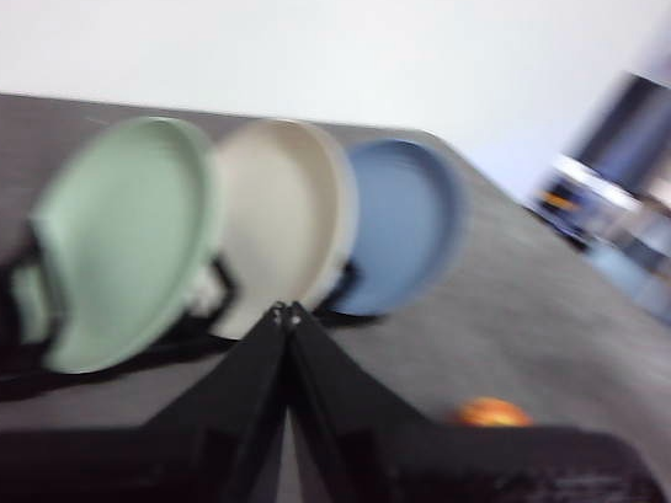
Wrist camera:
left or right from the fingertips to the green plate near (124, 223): left
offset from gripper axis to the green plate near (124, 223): left 5.1 inches / down 3.8 inches
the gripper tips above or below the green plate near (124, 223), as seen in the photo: below
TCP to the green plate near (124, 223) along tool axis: 11.8 inches
